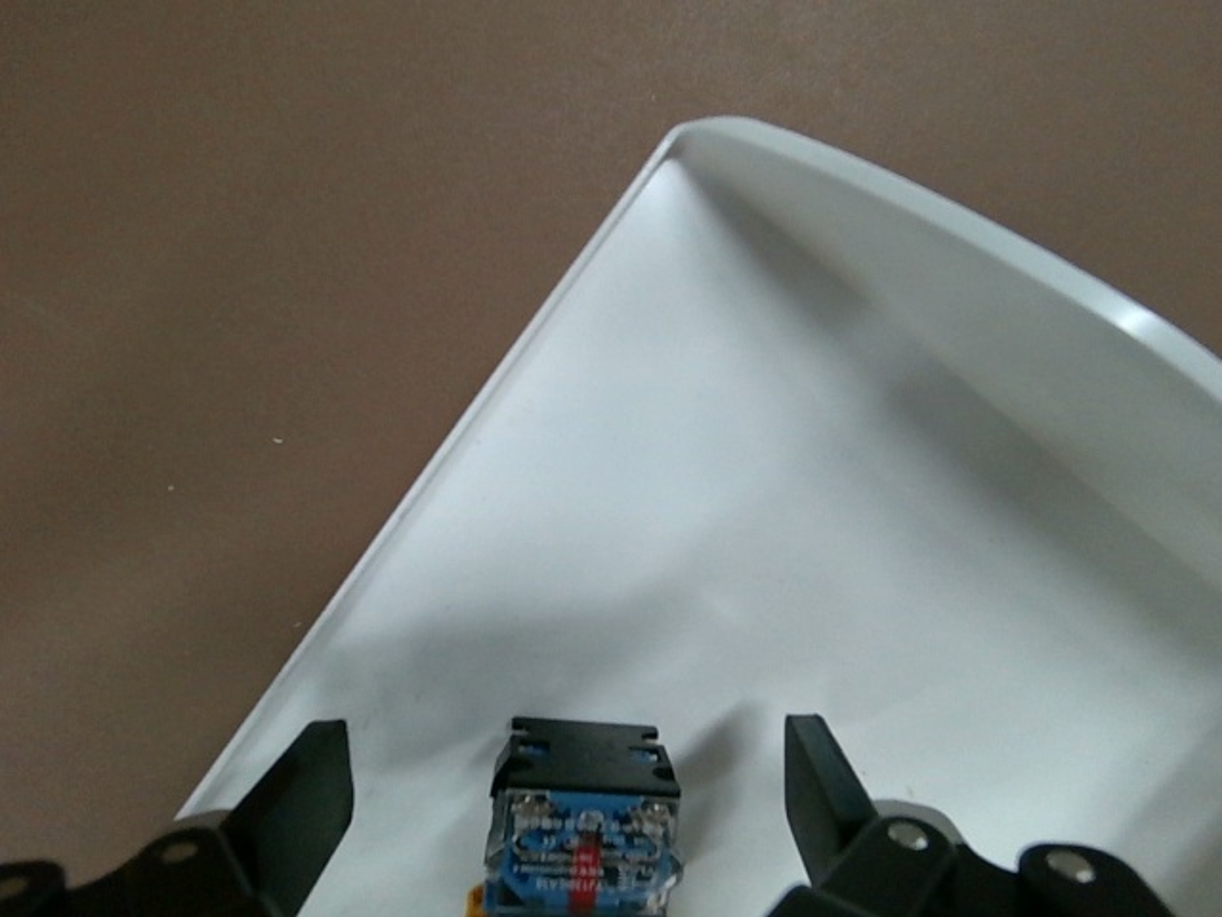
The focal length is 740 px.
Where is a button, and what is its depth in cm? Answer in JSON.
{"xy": [583, 812], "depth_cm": 13.9}
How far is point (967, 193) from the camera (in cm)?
23.6
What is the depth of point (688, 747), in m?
0.170
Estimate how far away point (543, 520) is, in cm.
16.1
